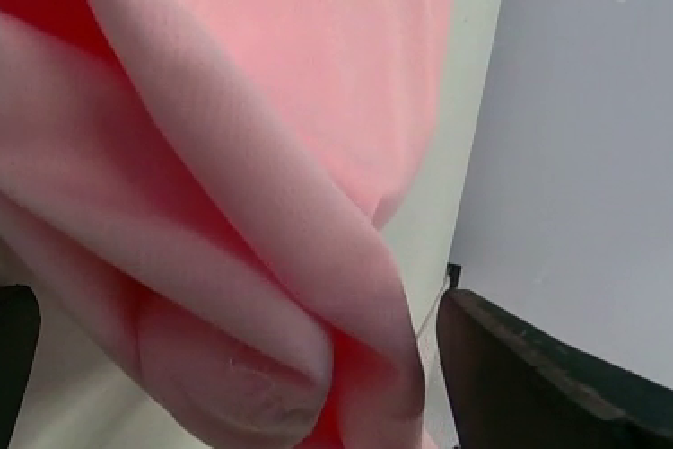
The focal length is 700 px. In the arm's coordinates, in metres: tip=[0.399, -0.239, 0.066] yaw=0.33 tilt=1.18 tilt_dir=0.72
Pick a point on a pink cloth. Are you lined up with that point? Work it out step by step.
Pink cloth: pixel (149, 2)
Going straight down, the gripper lands at: (85, 257)
Gap right in the picture ≈ -0.031 m (measured parallel to the ground, though from here the point appears right of the landing spot)
Gap up in the picture ≈ 0.068 m
Picture right, in the arm's axes = (cos(yaw), sin(yaw)) = (cos(0.33), sin(0.33)) = (0.946, 0.324)
Picture up, in the arm's axes = (-sin(yaw), cos(yaw)) = (-0.324, 0.946)
Move = gap right · picture right + gap up · picture up = -0.031 · (0.946, 0.324) + 0.068 · (-0.324, 0.946) = (-0.051, 0.054) m
New position = tip + move = (0.399, -0.239) + (-0.051, 0.054) = (0.348, -0.185) m
Length of the move = √((-0.051)² + 0.054²) = 0.074 m
Lined up (within 0.02 m)? 0.074 ≥ 0.02, so no
